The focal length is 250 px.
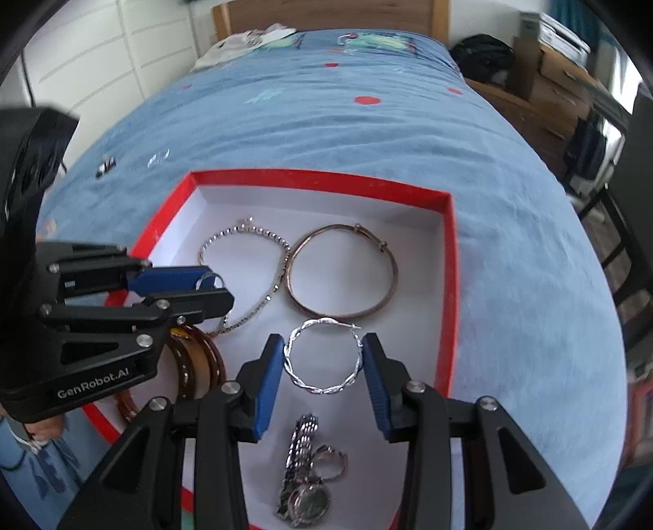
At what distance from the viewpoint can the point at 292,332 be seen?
0.451 ft

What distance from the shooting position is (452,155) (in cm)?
21.7

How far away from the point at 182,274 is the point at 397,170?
0.633 feet

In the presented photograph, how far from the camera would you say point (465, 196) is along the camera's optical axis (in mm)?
182

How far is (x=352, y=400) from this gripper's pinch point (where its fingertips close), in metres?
0.034

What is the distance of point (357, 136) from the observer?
247 mm

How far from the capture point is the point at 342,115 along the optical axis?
0.288 metres

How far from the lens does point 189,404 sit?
71 millimetres

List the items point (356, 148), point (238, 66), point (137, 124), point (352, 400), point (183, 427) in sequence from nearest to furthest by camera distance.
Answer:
1. point (183, 427)
2. point (352, 400)
3. point (356, 148)
4. point (137, 124)
5. point (238, 66)

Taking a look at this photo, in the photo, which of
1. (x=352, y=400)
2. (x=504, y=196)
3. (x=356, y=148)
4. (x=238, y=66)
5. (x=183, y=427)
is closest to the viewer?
(x=183, y=427)

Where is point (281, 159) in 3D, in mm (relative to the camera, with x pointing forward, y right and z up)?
(233, -42, 116)

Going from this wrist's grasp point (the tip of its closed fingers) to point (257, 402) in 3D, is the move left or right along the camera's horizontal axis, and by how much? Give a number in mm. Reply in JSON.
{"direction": "left", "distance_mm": 23}

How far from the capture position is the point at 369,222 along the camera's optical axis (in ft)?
0.548

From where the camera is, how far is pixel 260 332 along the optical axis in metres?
0.142

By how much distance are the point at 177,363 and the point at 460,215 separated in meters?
0.224

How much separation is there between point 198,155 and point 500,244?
1.079ft

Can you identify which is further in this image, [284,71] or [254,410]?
[284,71]

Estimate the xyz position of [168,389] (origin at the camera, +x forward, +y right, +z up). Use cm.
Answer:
(12.2, -9.6, -7.2)

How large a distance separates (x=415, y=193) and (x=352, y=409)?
5.06 inches

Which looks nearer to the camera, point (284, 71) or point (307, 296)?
point (307, 296)

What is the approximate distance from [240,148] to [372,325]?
244mm

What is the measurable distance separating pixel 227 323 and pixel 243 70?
2.895ft

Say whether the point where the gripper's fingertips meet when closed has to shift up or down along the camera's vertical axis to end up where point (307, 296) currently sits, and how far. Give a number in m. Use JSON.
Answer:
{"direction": "up", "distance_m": 0.023}

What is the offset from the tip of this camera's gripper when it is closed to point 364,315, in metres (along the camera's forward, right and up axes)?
(0.008, 0.022, 0.014)

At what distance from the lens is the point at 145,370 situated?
0.074 m

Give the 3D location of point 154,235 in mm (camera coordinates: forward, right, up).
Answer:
(159, -128, 30)

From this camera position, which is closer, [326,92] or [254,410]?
[254,410]
